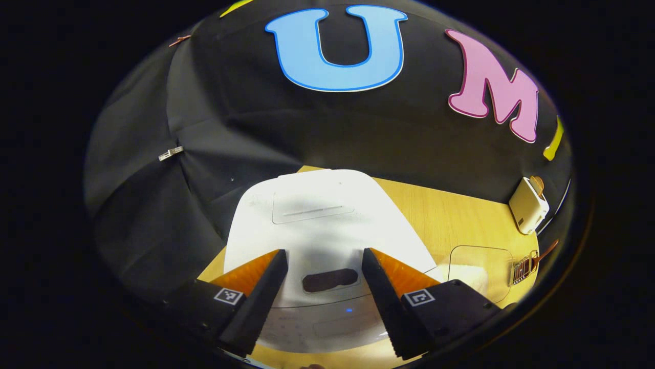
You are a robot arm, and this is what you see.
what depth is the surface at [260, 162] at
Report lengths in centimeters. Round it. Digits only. 61
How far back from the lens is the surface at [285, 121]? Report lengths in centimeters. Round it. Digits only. 44
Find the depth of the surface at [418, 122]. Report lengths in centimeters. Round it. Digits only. 32
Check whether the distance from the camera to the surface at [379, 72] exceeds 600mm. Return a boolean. false
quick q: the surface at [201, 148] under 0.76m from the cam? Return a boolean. true
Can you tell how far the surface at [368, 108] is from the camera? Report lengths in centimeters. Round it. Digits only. 34
